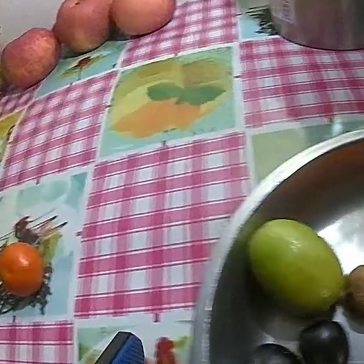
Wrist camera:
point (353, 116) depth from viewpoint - 22.7 centimetres.
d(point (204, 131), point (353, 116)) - 11.0 centimetres.
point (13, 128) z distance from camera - 36.9 centimetres.
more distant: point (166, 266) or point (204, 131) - Point (204, 131).
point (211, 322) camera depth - 15.0 centimetres.
